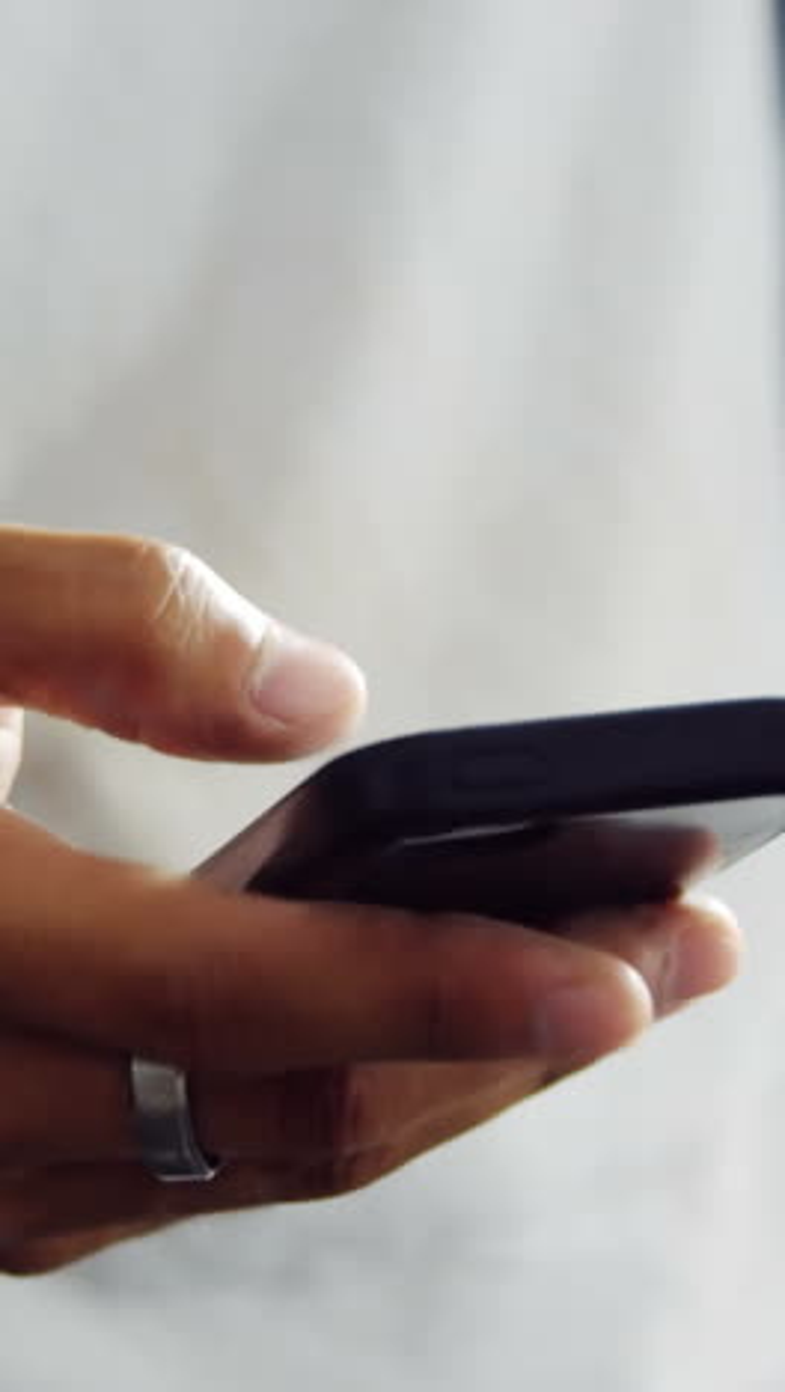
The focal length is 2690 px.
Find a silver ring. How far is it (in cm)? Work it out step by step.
Position in the image: (168, 1125)
Opposite edges: (144, 1060), (191, 1182)
Size in pixels = √((191 - 144)² + (1182 - 1060)²) = 131 px
Real size ≈ 1.7 cm
Depth = focal length · real size / size in pixels = 2690 · 1.7 / 131 = 34.9 cm
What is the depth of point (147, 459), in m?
0.461
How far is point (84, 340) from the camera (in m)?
0.458
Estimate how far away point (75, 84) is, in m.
0.457
